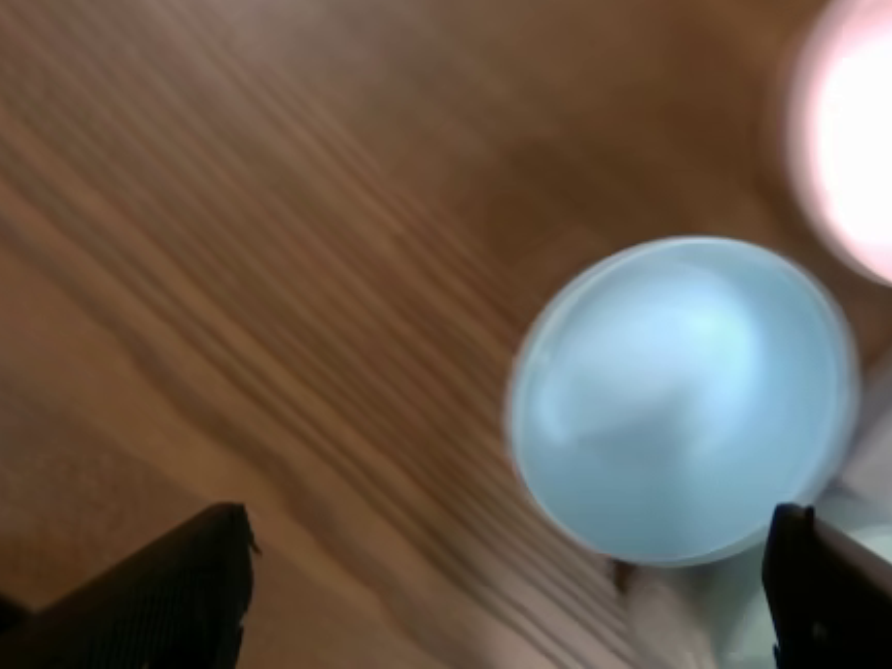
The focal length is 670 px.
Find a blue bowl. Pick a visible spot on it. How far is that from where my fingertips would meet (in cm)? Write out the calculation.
Where the fingertips would meet: at (506, 536), depth ~ 9.5 cm
Blue bowl: at (684, 393), depth ~ 27.7 cm
Ahead = object depth - fingertip depth = 27.7 - 9.5 = 18.2 cm
Right of the fingertips ~ 7.2 cm
Down from the fingertips ~ 0.5 cm
Distance = sqrt(ahead**2 + right**2 + down**2) = sqrt(18.2**2 + 7.2**2 + 0.5**2) = 19.6 cm
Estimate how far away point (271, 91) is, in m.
0.236
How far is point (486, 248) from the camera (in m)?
0.257
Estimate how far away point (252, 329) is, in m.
0.254
